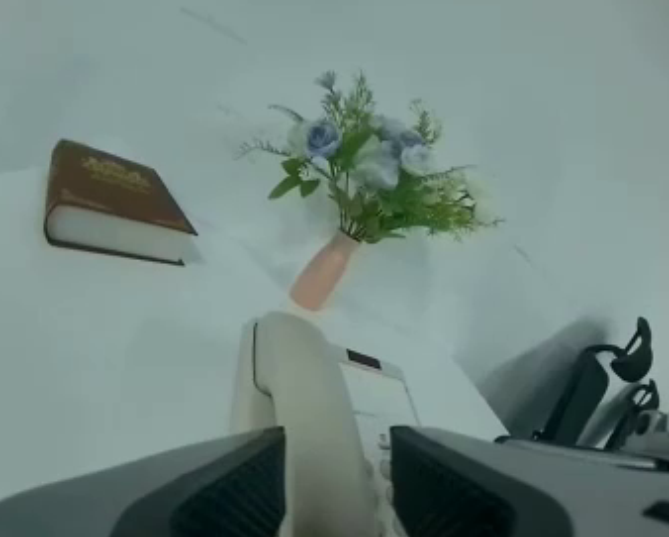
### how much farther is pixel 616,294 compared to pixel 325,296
by 29.8 cm

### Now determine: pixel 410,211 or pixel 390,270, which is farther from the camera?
Pixel 390,270 is further.

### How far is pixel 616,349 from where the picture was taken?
About 71.0 cm.

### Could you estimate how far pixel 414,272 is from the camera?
Around 61.2 cm.

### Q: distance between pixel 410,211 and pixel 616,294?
Roughly 90.9 cm in a straight line.

